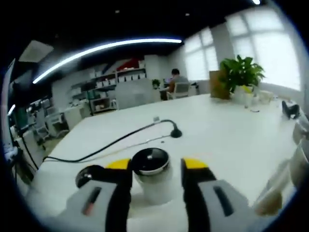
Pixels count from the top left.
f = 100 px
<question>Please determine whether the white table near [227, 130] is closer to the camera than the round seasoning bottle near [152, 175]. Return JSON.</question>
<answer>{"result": false}</answer>
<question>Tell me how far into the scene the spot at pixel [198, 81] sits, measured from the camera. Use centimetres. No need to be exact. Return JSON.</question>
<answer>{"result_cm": 313}</answer>
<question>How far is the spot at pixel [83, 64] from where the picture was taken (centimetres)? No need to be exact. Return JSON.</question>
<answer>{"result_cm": 357}</answer>
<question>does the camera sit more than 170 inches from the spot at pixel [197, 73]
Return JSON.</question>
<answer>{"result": false}</answer>
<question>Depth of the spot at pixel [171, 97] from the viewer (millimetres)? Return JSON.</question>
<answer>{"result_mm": 2472}</answer>
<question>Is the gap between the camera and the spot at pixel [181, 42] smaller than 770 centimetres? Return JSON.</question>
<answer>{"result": true}</answer>
